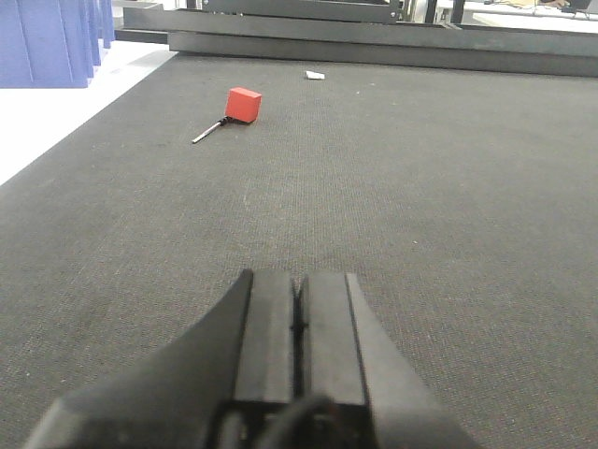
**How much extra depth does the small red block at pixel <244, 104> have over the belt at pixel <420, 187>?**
12.9 centimeters.

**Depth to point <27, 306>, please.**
28.9 centimeters.

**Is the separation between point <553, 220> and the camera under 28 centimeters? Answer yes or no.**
No.

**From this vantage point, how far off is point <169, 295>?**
30.3 centimeters.

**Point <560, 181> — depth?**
50.5 centimeters.

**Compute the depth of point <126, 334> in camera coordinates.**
27.1 centimeters.

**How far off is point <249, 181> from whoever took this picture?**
46.0 centimeters.

